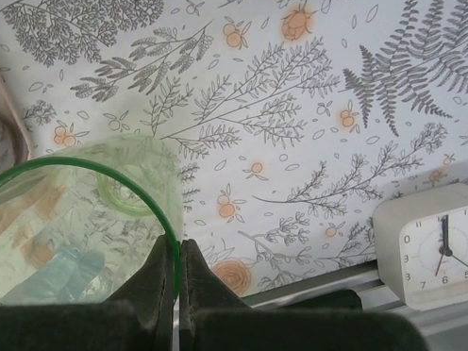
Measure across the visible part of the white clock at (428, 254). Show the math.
True size ≈ 9.8 cm
Endpoints: (428, 190), (428, 309)
Size in the image = 309 - 190 = 119 px
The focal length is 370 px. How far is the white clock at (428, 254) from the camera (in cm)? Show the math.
Depth = focal length · true size / size in the image = 370 · 9.8 / 119 = 30.5 cm
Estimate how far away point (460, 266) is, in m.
0.301
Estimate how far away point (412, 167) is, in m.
0.303
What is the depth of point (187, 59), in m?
0.268
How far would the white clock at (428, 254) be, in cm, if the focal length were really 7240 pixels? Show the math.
Depth = focal length · true size / size in the image = 7240 · 9.8 / 119 = 596.2 cm
